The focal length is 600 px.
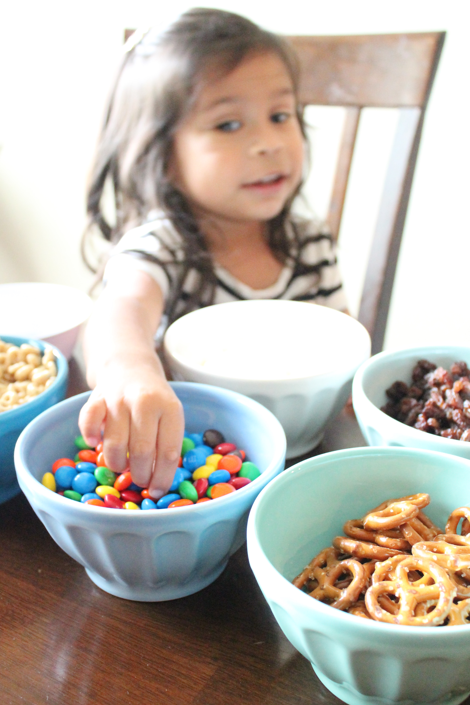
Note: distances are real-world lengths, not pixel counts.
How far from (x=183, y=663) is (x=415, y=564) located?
0.53 ft

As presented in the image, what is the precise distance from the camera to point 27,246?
1.02 m

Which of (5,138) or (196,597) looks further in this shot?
(5,138)

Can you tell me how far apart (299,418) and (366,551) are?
7.7 inches

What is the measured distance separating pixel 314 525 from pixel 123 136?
2.28 feet

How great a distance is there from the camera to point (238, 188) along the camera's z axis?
0.94 m

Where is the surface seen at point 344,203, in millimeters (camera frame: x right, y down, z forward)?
(184, -251, 1013)

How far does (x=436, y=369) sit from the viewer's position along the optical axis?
0.61m

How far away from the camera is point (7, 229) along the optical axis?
40.2 inches

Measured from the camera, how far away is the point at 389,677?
0.31 m

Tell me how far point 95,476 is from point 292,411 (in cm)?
19

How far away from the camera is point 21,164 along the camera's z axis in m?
0.99

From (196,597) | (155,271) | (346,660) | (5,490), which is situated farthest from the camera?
(155,271)

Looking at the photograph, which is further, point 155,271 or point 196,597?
point 155,271

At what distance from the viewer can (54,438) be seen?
511 mm

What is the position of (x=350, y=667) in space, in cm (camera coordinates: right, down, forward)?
(6, 17, 32)

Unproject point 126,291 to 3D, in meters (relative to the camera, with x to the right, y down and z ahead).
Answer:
(-0.14, -0.08, 0.79)

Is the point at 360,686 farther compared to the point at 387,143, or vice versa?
the point at 387,143

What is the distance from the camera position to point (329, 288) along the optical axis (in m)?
1.05

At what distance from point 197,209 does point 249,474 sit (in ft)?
1.93

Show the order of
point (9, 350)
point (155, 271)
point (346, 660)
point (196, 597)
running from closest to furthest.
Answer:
point (346, 660), point (196, 597), point (9, 350), point (155, 271)

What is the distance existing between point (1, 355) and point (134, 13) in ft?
1.81

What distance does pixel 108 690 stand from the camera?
0.37 meters
